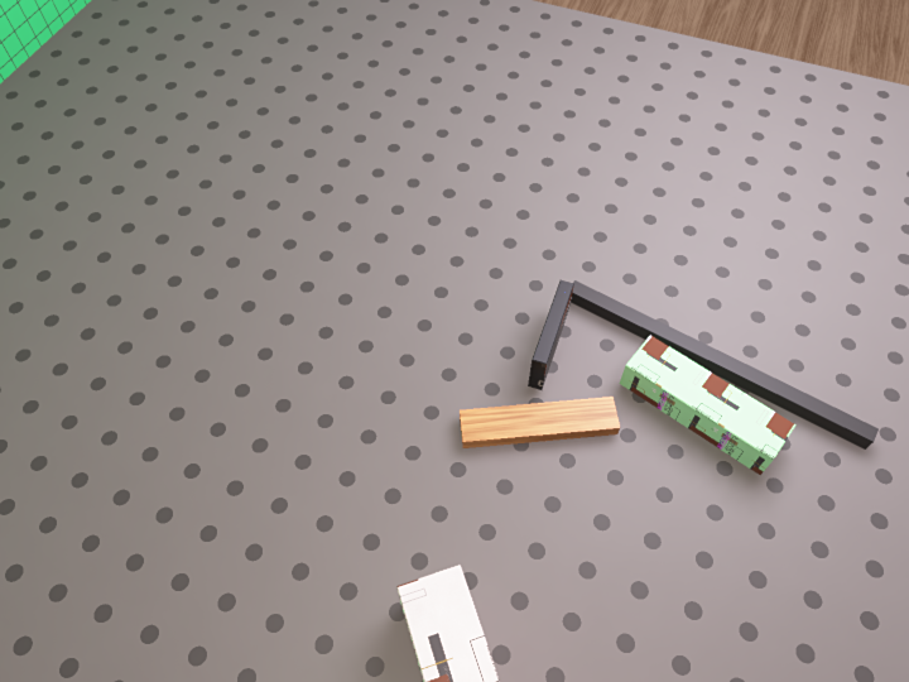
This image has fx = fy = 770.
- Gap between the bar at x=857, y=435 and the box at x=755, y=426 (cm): 1.6
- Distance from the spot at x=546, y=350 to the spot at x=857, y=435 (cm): 26.8
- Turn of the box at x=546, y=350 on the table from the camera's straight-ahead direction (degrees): 20
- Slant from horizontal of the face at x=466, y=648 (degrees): 0
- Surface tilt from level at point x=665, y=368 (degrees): 0
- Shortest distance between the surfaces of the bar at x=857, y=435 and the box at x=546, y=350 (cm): 1.1
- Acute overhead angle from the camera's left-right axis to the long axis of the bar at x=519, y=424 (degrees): 6
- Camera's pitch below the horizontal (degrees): 57
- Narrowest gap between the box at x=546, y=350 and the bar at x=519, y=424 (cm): 1.8
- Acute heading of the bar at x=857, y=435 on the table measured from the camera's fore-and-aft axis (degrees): 56
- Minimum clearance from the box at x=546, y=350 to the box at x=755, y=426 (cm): 6.3
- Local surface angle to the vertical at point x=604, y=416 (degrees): 90
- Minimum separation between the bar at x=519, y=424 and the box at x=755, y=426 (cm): 2.2
